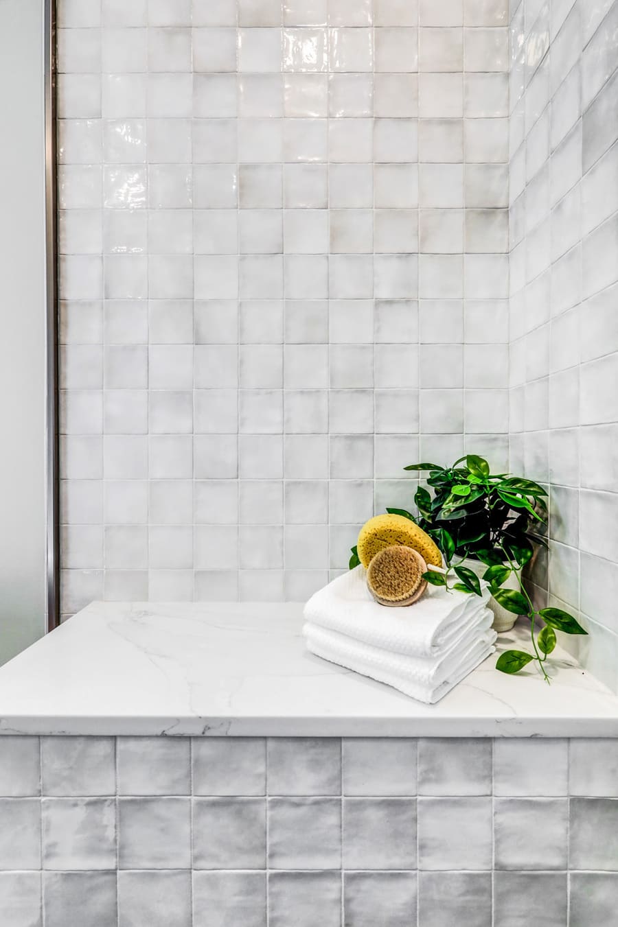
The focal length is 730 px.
Next, the distance between the green potted plant seen at (x=489, y=545) and the stack of folded towel seen at (x=400, y=635). In metres, please. 0.32
Point (x=325, y=228) — depth (metres)? 1.61
Let me know the depth of the yellow sponge seen at (x=395, y=535). In metres, please. 1.34
The green potted plant seen at (x=489, y=545) or the stack of folded towel seen at (x=400, y=635): which one is farther away from the camera? green potted plant
When you look at this photo, can you tell me which of the two, the folded white towel seen at (x=400, y=663) or the white ceramic planter seen at (x=494, y=606), is positioned farther away from the camera that took it? white ceramic planter
